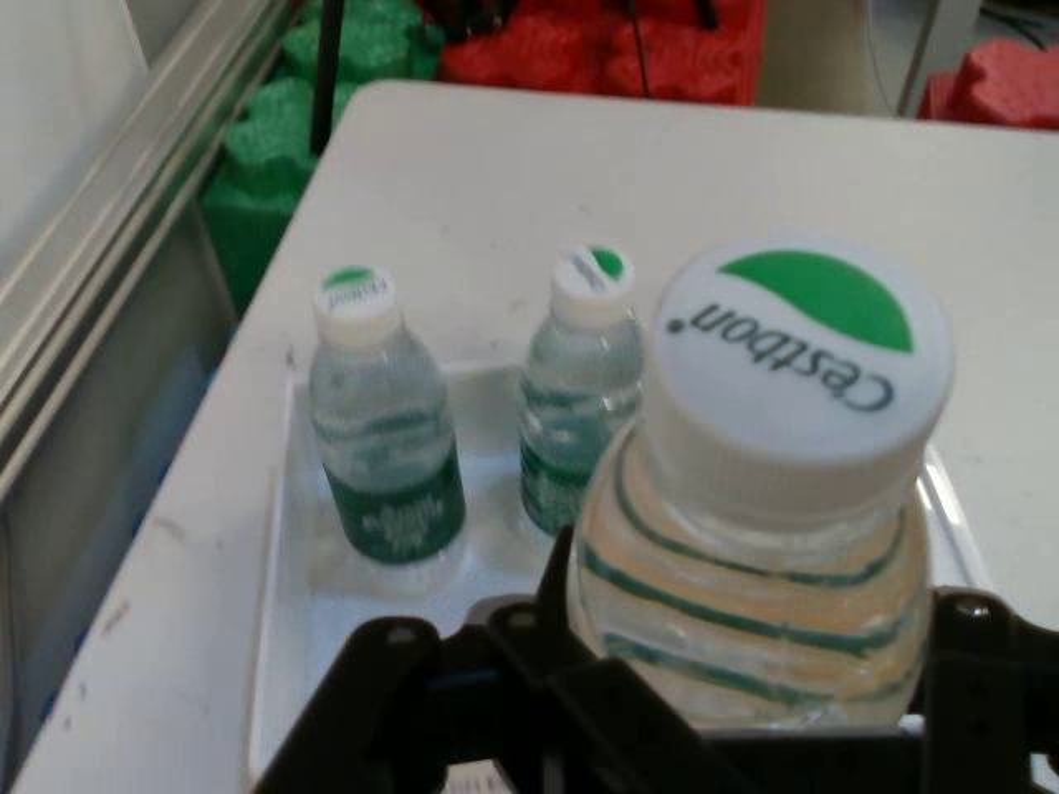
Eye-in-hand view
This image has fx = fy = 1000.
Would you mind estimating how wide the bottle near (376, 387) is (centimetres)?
5.6 centimetres or so.
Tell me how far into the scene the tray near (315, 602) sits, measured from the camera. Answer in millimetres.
496 millimetres from the camera.
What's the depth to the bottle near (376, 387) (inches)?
It's about 15.2 inches away.
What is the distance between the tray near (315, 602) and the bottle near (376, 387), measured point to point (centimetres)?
15.8 centimetres
